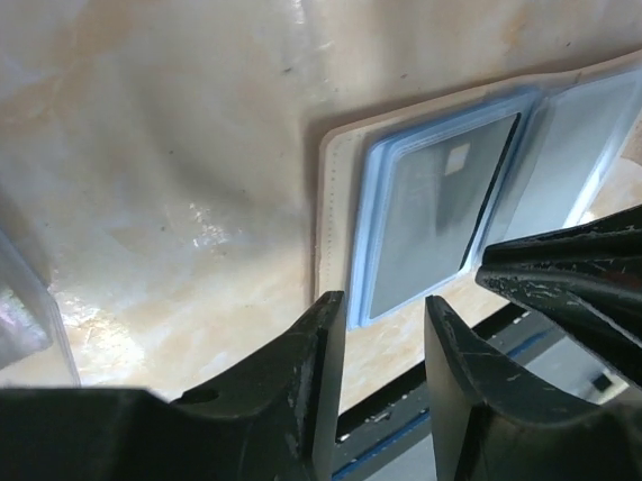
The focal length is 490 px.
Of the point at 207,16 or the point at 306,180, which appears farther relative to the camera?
the point at 306,180

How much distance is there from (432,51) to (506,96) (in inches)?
1.42

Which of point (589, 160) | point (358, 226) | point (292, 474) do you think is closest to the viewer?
point (292, 474)

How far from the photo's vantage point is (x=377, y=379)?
0.284 meters

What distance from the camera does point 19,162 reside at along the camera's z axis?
103 millimetres

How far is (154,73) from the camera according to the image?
103 millimetres

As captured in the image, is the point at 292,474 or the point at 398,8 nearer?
the point at 292,474

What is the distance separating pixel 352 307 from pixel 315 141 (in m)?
0.077

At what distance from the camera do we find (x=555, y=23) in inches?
5.85

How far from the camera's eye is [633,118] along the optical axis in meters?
0.200

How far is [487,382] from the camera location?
3.13 inches

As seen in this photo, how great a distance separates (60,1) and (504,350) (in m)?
0.370

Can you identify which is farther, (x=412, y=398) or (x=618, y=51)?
(x=412, y=398)

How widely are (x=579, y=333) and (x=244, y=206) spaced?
0.128m

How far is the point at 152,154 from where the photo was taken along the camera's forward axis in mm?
116

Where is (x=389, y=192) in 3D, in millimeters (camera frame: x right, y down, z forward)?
(22, -15, 150)

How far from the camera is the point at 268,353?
0.098 metres

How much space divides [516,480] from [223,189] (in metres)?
0.102

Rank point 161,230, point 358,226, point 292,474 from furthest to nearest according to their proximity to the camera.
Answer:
point 358,226 → point 161,230 → point 292,474

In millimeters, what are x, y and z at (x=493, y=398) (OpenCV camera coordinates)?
(26, 24, 71)

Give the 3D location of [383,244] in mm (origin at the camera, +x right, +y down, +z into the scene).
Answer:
(22, 1, 168)

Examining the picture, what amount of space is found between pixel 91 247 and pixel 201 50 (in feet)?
0.183

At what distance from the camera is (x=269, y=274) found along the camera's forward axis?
0.166 m
